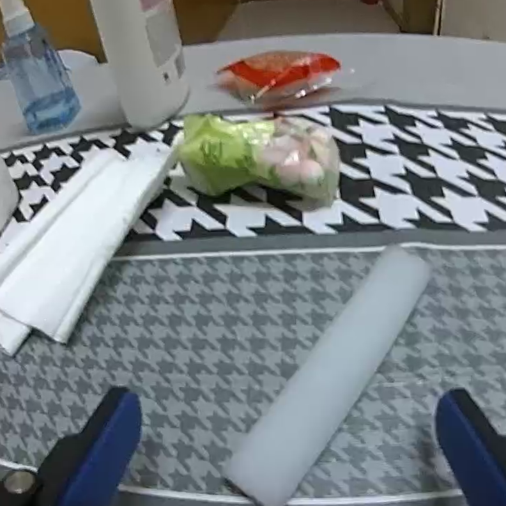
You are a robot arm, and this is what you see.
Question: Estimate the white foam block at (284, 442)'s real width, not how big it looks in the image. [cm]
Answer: 2.1 cm

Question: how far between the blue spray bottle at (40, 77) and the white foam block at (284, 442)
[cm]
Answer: 31.5 cm

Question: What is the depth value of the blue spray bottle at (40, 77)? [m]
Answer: 0.266 m

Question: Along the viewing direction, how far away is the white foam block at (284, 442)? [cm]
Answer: 12.1 cm

